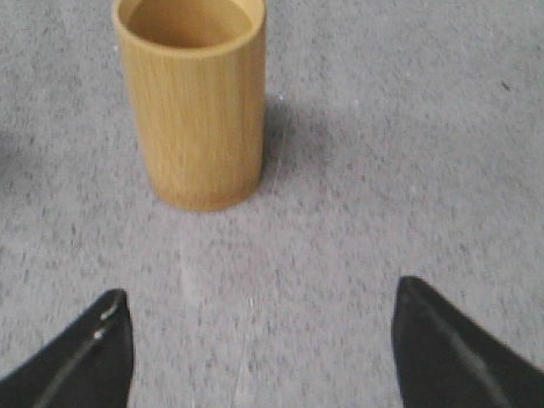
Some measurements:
what is distance of the point at (x=374, y=288) to the camera
Use centimetres.
Answer:
34.0
Along the viewing direction, how far away is the point at (x=238, y=77)? Use centimetres.
Answer:
29.3
Depth reading at the point at (x=427, y=345)? Use centimetres.
Answer:
9.7
